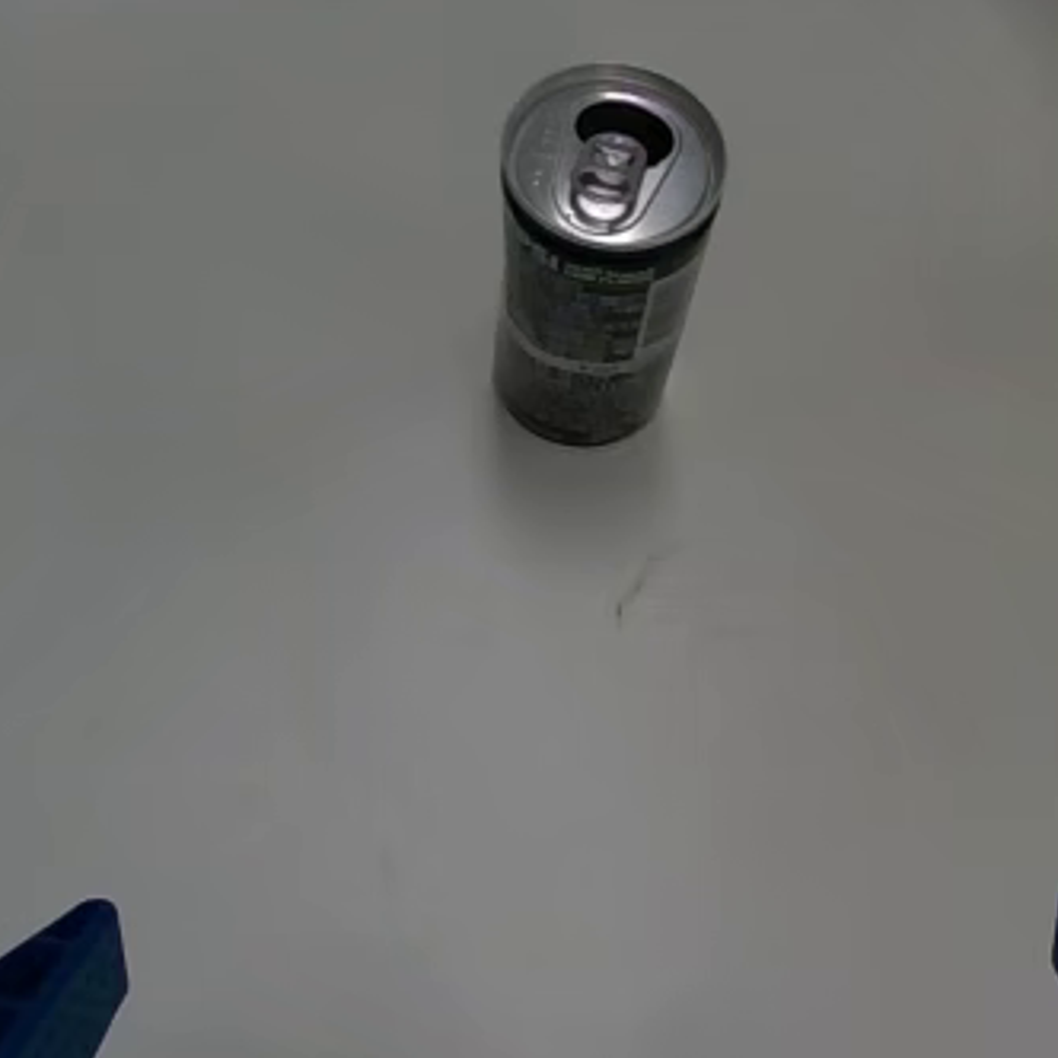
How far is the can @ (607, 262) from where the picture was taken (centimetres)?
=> 28.0
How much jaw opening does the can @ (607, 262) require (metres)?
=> 0.046
